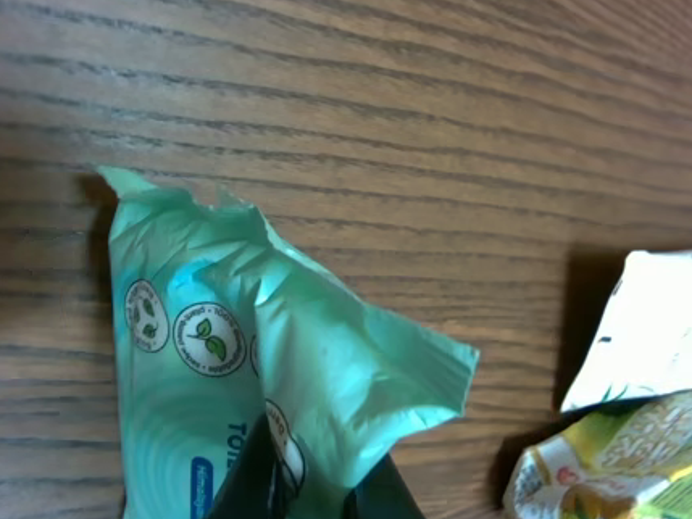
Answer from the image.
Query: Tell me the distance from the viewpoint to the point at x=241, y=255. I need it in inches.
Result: 3.5 in
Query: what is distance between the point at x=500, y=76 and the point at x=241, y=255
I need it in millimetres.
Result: 136 mm
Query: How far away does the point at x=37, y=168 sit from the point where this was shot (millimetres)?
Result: 111 mm
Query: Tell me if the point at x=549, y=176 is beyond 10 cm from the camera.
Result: Yes
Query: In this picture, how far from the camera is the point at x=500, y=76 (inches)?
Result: 7.3 in
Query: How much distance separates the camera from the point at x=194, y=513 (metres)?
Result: 0.092 m
